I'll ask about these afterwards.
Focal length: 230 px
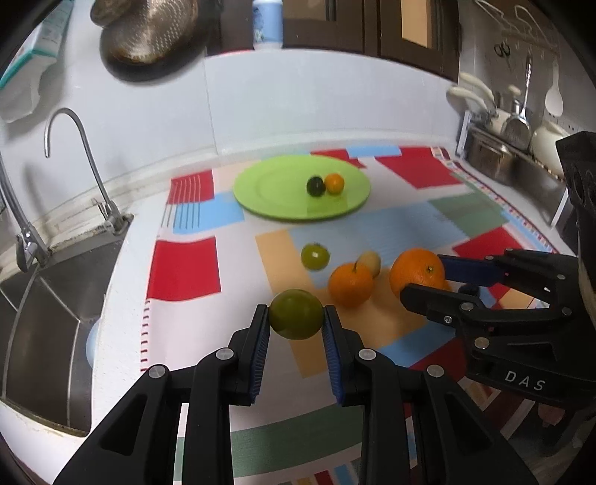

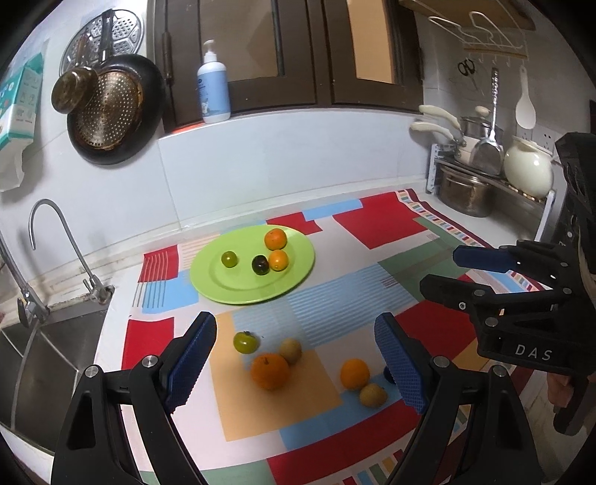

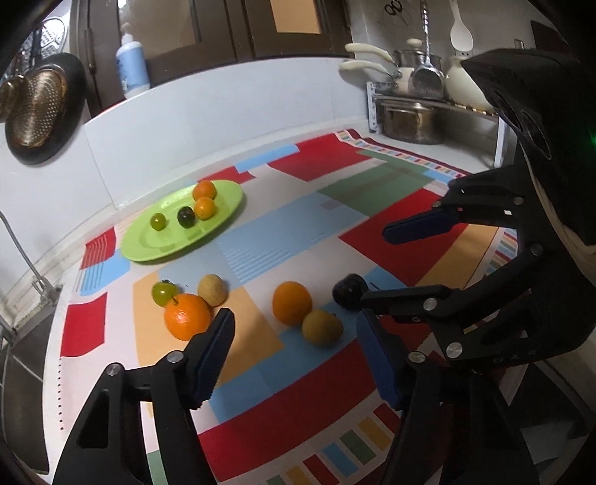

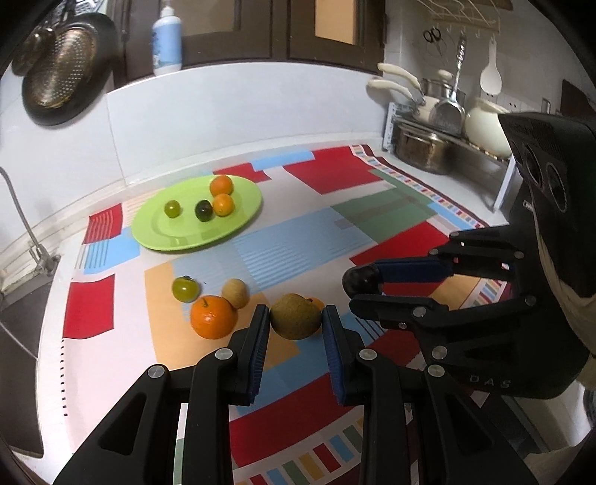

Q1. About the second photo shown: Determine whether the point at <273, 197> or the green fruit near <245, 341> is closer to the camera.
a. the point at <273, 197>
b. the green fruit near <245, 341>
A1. b

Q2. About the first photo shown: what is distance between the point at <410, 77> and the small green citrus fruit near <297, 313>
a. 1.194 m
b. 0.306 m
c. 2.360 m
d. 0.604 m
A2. d

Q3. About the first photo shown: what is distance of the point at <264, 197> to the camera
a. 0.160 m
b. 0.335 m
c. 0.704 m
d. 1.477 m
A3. b

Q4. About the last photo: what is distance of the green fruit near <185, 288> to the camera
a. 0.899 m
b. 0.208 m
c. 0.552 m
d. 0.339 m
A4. b

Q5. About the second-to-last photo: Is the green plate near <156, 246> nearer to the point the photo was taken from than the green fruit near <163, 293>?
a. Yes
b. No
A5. b

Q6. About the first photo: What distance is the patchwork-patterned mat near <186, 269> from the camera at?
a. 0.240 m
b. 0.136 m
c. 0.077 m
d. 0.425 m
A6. a

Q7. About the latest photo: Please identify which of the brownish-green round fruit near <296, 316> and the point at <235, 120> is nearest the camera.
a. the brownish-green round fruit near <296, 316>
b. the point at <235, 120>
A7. a

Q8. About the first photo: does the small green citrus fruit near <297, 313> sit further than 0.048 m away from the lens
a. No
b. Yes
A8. b

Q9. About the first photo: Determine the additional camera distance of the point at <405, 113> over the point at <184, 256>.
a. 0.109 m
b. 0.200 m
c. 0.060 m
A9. b

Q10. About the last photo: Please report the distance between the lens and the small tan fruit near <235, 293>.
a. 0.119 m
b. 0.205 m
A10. b

